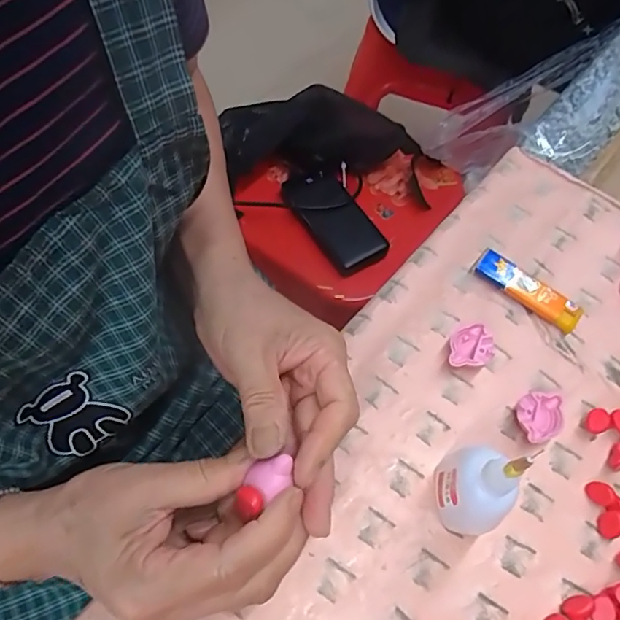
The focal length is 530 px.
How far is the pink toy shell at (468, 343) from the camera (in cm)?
35.6
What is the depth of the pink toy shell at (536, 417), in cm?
33.9
